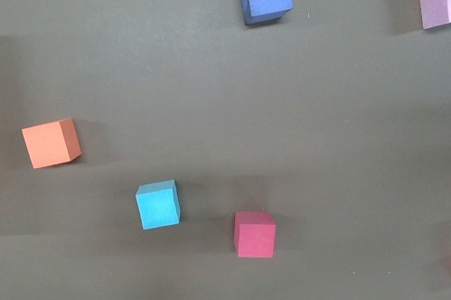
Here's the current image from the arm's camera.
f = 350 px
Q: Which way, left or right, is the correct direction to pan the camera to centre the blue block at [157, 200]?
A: left
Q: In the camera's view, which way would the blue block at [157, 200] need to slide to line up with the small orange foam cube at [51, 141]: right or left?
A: left
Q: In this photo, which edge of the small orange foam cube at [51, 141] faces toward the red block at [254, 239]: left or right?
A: right
